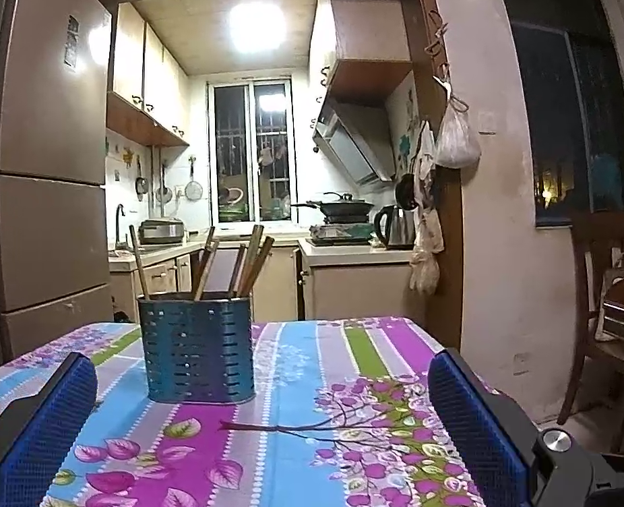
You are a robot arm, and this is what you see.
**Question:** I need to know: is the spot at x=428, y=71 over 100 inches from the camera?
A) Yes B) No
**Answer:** B) No

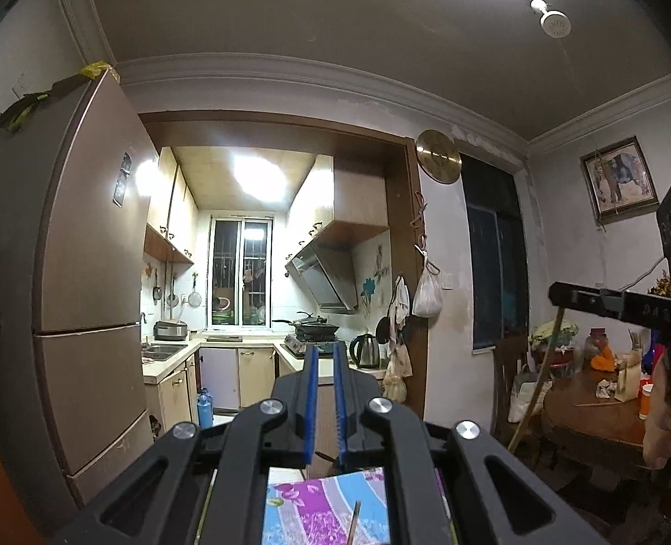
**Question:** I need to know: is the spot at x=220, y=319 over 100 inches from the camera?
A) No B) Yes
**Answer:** B) Yes

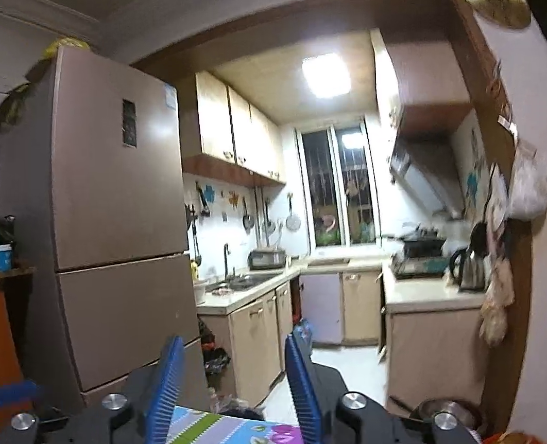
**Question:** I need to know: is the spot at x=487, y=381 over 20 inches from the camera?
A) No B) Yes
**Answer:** B) Yes

